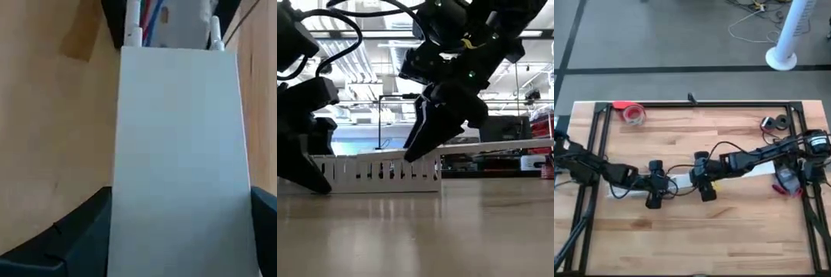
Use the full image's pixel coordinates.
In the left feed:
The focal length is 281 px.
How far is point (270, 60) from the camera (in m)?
0.190
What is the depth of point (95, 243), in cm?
7.5
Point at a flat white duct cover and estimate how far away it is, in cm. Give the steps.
Pixel: (181, 166)
Edges: (114, 180), (248, 180)
Size in the image = 248 − 114 = 134 px
True size ≈ 4.4 cm
Distance = focal length × true size / size in the image = 281 × 4.4 / 134 = 9.2 cm
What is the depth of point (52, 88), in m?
0.153
